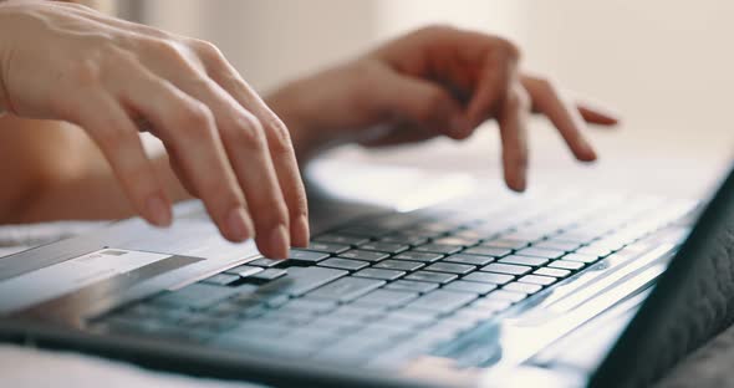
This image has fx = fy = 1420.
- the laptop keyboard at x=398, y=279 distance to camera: 57 cm.
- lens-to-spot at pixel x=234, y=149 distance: 58 cm.
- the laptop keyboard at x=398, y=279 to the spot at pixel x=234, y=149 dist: 9 cm.
